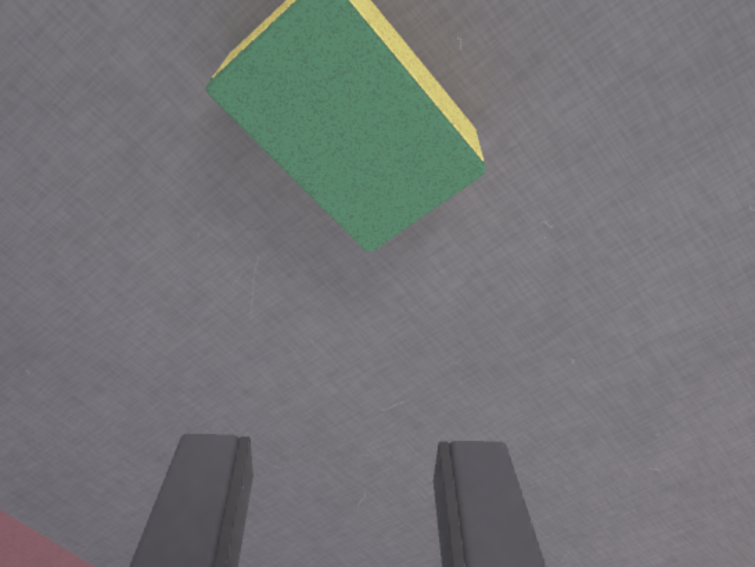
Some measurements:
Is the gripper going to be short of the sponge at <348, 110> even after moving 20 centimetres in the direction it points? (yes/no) No
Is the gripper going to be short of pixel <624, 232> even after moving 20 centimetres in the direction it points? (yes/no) No
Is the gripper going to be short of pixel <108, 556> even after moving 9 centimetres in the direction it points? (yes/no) Yes
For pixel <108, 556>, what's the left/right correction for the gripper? 6.5 inches left
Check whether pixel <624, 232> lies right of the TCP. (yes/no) Yes
